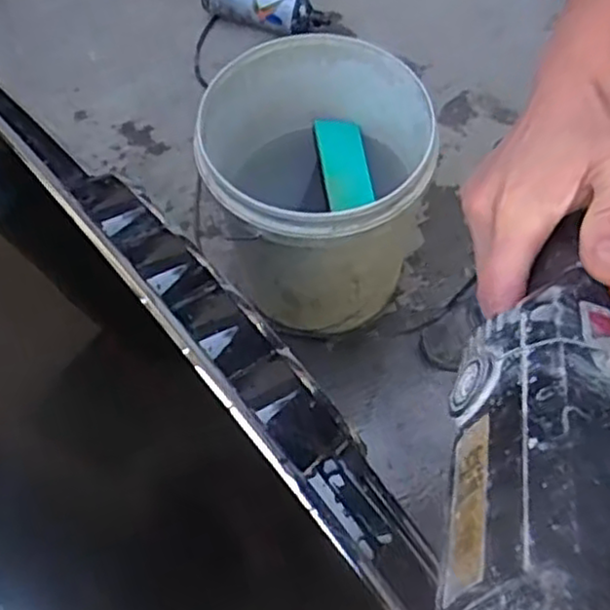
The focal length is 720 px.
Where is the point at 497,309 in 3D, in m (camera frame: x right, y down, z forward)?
(0.092, 0.002, 0.340)

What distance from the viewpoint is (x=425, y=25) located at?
5.608 ft

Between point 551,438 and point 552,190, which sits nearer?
point 551,438

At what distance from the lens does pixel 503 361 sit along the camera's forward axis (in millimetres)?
267

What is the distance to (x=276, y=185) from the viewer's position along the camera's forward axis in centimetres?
116.5

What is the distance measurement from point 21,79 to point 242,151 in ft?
2.149

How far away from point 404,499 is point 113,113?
3.201ft

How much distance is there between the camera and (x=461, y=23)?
1717 mm

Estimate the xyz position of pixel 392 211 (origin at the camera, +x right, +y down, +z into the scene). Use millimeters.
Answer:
(113, -121, 930)

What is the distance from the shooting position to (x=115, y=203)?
1.747 feet

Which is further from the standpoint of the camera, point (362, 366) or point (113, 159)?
point (113, 159)

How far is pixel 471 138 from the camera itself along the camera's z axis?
4.924 feet

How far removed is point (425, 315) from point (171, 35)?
2.887 ft

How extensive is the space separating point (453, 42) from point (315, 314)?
87.5 centimetres

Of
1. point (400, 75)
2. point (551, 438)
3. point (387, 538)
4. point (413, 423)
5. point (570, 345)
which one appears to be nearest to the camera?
point (551, 438)

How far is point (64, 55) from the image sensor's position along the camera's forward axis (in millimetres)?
1588

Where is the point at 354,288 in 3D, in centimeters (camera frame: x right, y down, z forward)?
(7.7, -2.5, 111.9)

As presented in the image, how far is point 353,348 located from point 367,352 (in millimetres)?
26

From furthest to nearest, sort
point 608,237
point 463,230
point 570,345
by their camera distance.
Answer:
point 463,230, point 608,237, point 570,345

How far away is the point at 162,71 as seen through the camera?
1.589 meters

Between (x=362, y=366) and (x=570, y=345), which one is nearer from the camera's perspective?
(x=570, y=345)

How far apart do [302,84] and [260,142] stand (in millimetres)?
112

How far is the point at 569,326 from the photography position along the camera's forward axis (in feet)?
0.866
